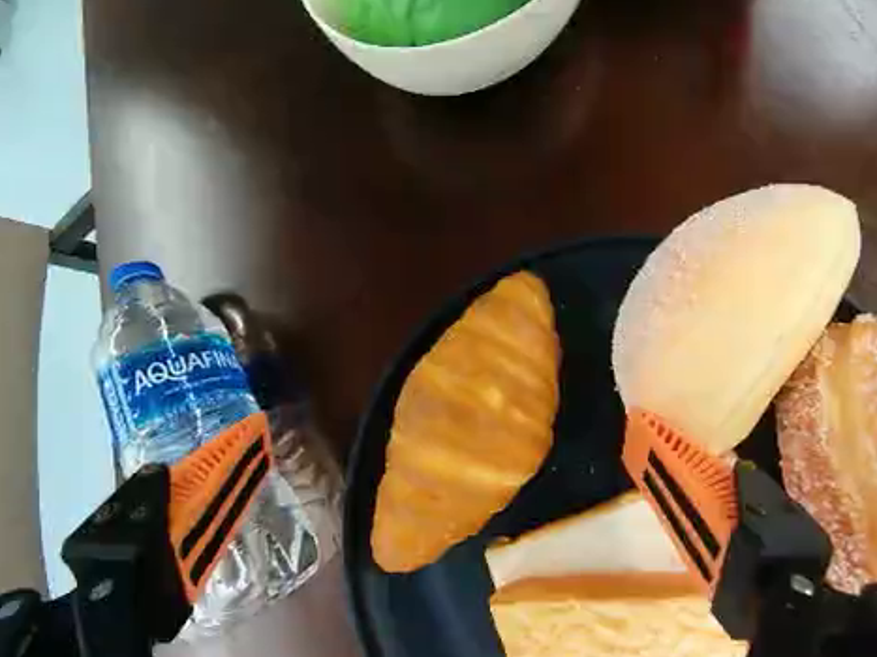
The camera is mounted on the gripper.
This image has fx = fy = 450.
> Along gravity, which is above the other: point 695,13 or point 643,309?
point 643,309
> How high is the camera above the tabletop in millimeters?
223
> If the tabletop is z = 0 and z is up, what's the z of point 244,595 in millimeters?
35
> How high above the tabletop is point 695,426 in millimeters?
43
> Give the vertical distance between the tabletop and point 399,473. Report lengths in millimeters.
36
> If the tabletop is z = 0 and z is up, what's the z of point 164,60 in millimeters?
0
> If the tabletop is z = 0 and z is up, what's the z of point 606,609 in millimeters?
37
